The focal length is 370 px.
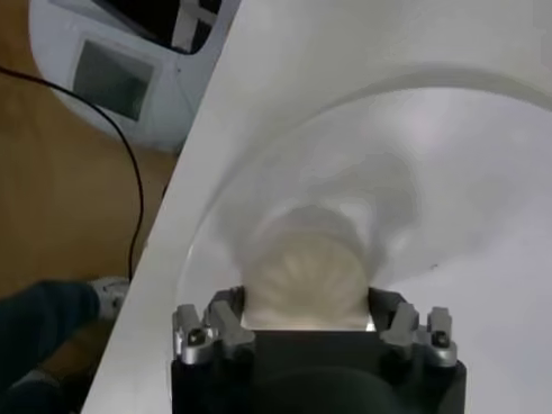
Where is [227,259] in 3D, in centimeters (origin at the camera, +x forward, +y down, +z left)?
(23.7, 3.3, 3.1)

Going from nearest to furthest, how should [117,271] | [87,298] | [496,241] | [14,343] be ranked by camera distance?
1. [496,241]
2. [14,343]
3. [87,298]
4. [117,271]

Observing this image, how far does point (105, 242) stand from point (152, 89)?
50.1 cm

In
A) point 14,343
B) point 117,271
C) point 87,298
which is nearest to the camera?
point 14,343

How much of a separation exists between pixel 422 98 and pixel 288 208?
0.340ft

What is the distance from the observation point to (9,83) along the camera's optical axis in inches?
43.57

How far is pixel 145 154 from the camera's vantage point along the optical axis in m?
1.04

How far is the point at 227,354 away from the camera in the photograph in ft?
0.48

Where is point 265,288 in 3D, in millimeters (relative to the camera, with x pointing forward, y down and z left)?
(226, 50, 6)

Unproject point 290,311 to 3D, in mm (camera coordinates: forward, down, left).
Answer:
(220, 62, -9)

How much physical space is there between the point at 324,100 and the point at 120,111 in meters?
0.70

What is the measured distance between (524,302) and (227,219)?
19.6 cm

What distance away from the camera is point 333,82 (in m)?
0.25

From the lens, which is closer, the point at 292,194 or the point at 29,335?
the point at 292,194

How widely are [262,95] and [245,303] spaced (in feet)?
0.45

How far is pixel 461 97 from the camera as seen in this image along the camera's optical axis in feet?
0.69

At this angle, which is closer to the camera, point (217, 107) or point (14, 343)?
point (217, 107)

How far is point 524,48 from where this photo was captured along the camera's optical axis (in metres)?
0.23

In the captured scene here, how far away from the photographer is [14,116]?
110.7 cm

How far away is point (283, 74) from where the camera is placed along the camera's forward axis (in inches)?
9.84

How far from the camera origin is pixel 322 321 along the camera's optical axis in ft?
0.71

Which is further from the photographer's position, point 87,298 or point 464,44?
point 87,298

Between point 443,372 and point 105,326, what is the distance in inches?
43.01
